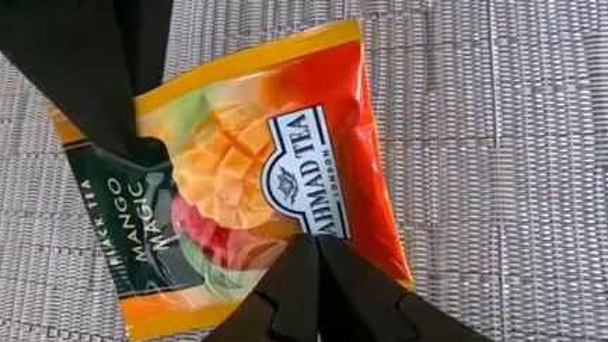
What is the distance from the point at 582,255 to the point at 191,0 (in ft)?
0.667

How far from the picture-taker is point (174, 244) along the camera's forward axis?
4.34 inches

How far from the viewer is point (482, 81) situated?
0.180m

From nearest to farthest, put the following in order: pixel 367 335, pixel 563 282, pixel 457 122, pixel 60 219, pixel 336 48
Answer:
pixel 367 335 → pixel 336 48 → pixel 563 282 → pixel 457 122 → pixel 60 219

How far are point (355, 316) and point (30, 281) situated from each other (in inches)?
7.90

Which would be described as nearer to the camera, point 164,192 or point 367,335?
point 367,335

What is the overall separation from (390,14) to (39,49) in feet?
0.497

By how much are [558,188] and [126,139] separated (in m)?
0.146

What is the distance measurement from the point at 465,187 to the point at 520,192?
19mm

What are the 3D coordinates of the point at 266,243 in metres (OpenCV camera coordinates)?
(-0.009, 0.017, 0.107)

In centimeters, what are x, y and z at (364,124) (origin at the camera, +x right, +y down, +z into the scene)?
(1.4, -1.1, 10.4)

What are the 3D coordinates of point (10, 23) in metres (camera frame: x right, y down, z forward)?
(-0.050, -0.025, 0.074)

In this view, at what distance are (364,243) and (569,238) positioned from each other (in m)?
0.097

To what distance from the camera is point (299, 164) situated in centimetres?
10.4

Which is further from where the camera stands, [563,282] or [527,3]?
[527,3]

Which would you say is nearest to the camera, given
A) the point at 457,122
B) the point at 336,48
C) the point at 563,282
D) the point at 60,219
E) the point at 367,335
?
the point at 367,335

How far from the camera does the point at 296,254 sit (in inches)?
3.59

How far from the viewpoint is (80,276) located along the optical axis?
0.203 metres

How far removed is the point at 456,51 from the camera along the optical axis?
18.5 centimetres

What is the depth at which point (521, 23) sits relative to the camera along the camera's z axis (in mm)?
180

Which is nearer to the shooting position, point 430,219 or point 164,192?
point 164,192

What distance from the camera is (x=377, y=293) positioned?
0.074 meters

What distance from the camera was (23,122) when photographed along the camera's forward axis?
9.12 inches
